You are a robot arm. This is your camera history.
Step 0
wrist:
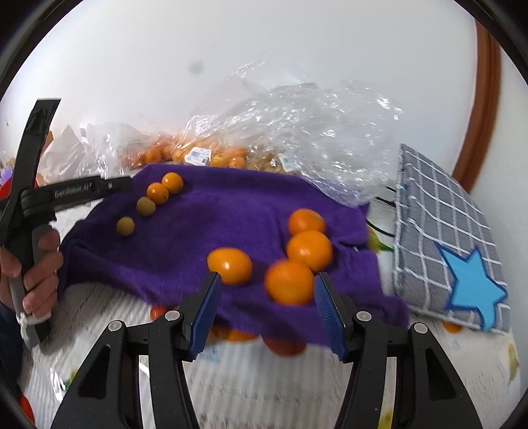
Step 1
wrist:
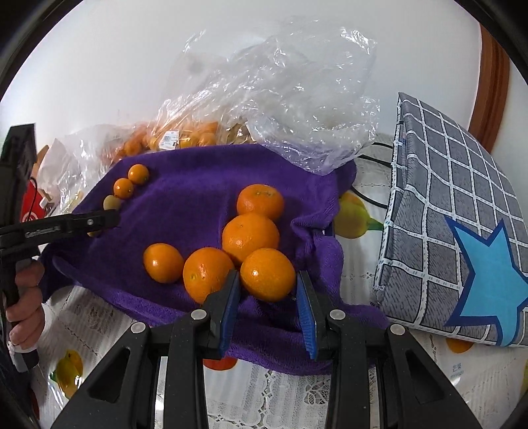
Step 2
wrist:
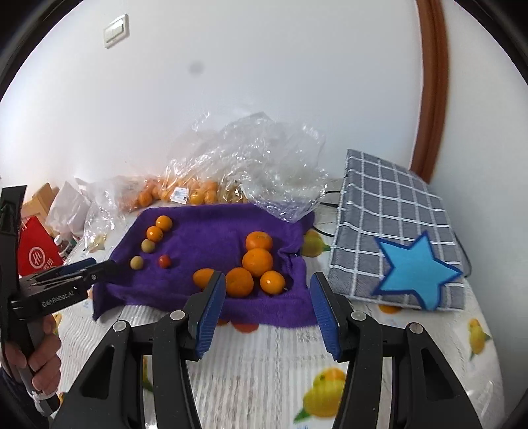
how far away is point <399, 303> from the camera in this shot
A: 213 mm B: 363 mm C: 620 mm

A

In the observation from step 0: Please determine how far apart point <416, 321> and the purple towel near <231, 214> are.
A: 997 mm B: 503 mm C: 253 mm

C

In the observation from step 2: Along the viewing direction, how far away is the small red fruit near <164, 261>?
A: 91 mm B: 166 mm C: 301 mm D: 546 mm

C

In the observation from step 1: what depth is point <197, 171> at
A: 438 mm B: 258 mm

B

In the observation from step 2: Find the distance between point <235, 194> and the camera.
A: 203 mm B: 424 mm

B

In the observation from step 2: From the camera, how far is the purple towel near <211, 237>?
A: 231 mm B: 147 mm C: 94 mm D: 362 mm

D

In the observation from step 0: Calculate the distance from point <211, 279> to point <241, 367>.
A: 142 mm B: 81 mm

B

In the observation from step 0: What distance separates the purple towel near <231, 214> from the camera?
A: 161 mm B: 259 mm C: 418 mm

B

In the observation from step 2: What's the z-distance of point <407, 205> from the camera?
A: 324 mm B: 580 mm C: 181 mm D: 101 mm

A

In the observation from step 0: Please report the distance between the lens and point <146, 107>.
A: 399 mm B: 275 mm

A

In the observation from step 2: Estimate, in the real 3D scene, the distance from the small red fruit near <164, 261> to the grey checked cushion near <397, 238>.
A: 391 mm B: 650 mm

A

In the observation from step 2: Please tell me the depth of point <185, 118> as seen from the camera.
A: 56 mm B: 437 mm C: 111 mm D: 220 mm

B

